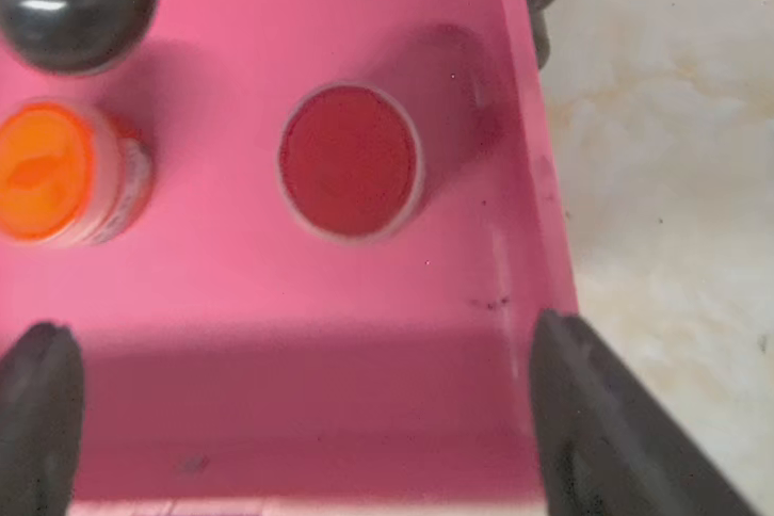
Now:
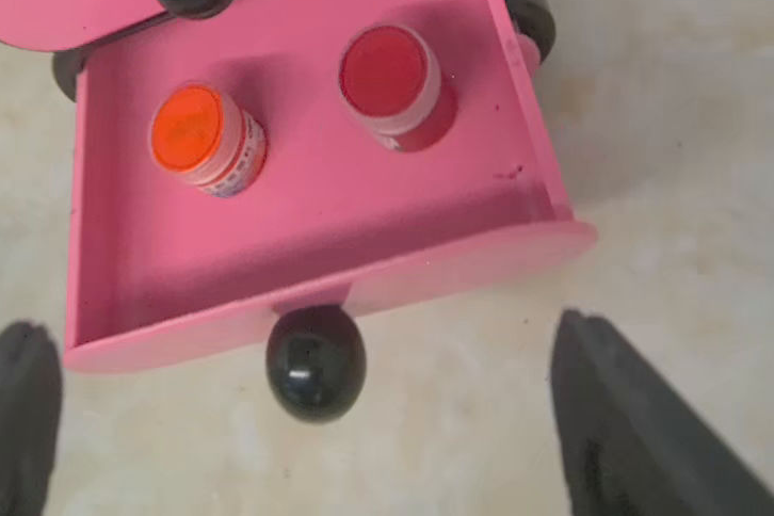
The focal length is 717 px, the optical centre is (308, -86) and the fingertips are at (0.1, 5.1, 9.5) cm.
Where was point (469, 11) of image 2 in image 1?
[485, 70]
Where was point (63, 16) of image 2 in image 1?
out of view
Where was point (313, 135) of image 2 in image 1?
[223, 179]
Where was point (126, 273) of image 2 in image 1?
out of view
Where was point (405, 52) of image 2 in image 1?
[385, 147]
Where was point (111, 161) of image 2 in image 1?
out of view
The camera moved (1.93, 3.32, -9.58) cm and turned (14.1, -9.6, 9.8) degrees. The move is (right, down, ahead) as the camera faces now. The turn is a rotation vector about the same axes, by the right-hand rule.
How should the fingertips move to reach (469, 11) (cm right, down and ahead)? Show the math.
Match in image 1: (485, 70)
Lens distortion: small
With the camera's turn undone = (485, 70) rotated by (-14.1, 9.6, -9.8) degrees = (687, 236)
Shift in y = 236 - 11 = 225 px
Pixels from centre = 236 - (-86) = 322 px
Depth = (focal length * move down - pixels from centre * move ahead) / shift = (717 * 3.32 - 322 * (-9.58)) / 225 = (2380.44 - (-3084.76)) / 225 = 5465.2 / 225 = 24.3 cm
Right of the camera: about 5.5 cm
Down from the camera: about 3.0 cm
From the fingertips = (right, down, depth) - fingertips = (5.5, 3.0, 24.3) - (0.1, 5.1, 9.5) = (5.4, -2.1, 14.8) cm
If I closed now, would that point be between the fingertips? no
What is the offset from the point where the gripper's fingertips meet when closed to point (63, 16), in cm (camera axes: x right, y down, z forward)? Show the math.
Match in image 1: out of view, so can't triangulate
Estimated depth: about 25.3 cm
Right of the camera: about -8.7 cm
Down from the camera: about 3.3 cm
From the fingertips = (right, down, depth) - fingertips = (-8.7, 3.3, 25.3) - (0.1, 5.1, 9.5) = (-8.8, -1.8, 15.8) cm
If I closed now, would that point be between the fingertips? no
